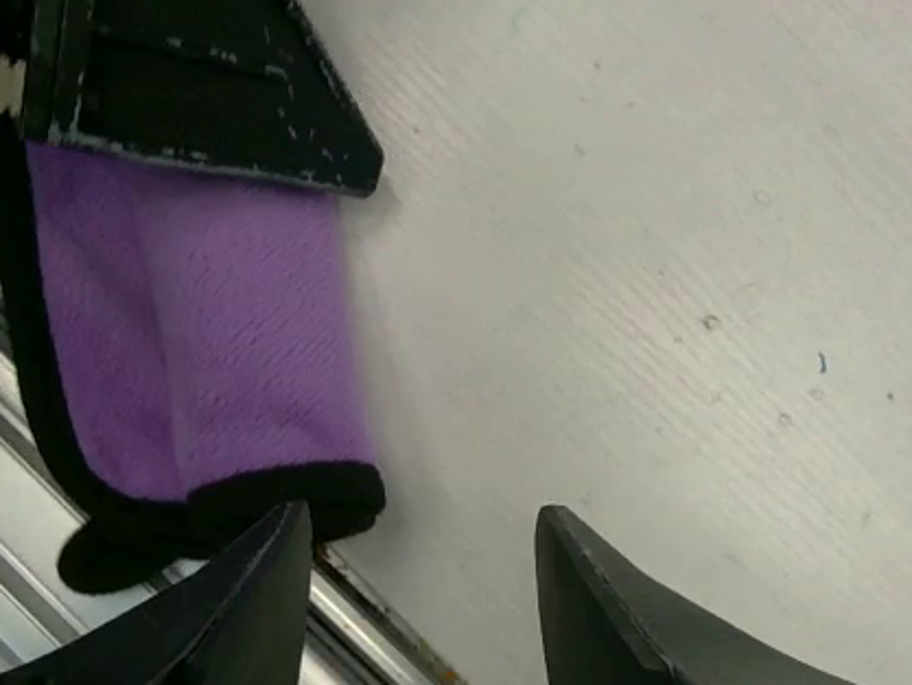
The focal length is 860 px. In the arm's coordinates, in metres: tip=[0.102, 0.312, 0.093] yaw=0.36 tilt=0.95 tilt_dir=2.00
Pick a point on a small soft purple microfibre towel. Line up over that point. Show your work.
Small soft purple microfibre towel: pixel (195, 289)
Going straight down, the gripper lands at: (450, 510)
Gap right in the image ≈ -0.057 m
Gap up in the image ≈ 0.051 m
Image right, in the arm's axes = (cos(yaw), sin(yaw)) = (cos(0.36), sin(0.36)) = (0.936, 0.352)
Image up, in the arm's axes = (-sin(yaw), cos(yaw)) = (-0.352, 0.936)
Move = gap right · image right + gap up · image up = -0.057 · (0.936, 0.352) + 0.051 · (-0.352, 0.936) = (-0.071, 0.028) m
Goal = tip + move = (0.102, 0.312) + (-0.071, 0.028) = (0.031, 0.340) m
Length of the move = √((-0.071)² + 0.028²) = 0.076 m
Lined up before moving (within 0.02 m)? 0.076 ≥ 0.02, so no
